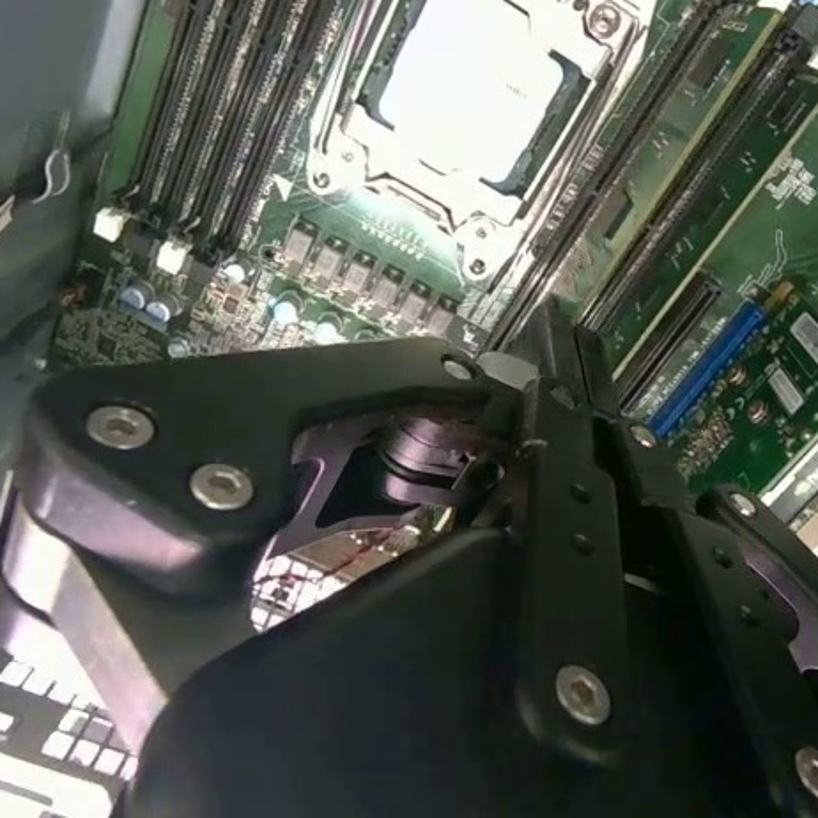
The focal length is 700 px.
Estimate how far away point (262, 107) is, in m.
0.210
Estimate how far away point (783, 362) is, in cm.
20.5
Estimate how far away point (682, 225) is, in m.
0.220
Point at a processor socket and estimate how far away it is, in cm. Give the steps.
Position in the image: (484, 82)
Edges: (367, 14), (593, 142)
Size in pixels = √((593 - 367)² + (142 - 14)²) = 260 px
Actual size ≈ 7.4 cm
Depth = focal length × actual size / size in pixels = 700 × 7.4 / 260 = 19.9 cm
